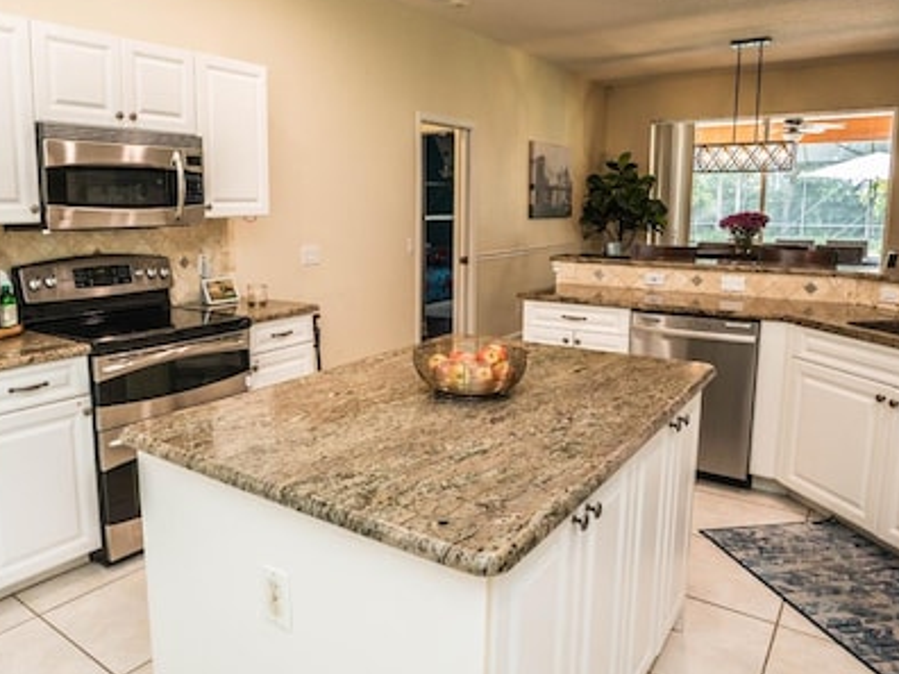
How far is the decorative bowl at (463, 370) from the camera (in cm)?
189.7
